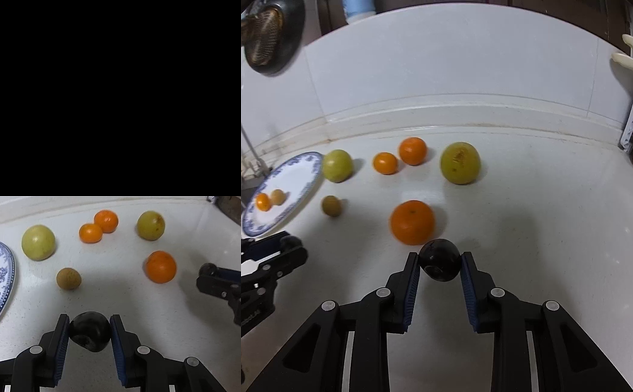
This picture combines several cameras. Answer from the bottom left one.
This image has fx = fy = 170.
Prompt: What's the distance to the dark plum at pixel (90, 335) from the camera position in mm? Leave out the unit.
Response: 107

Prompt: How distant is the dark plum at pixel (90, 335) from the surface at (56, 296) in mm? Leave out the unit.
Response: 92

Prompt: Order the surface at (26, 253) and the surface at (114, 324) by distance to the camera: which is closest?
Response: surface at (114, 324)

Prompt: distance from camera to the surface at (92, 317) in mm? Leave out the unit.
Response: 114

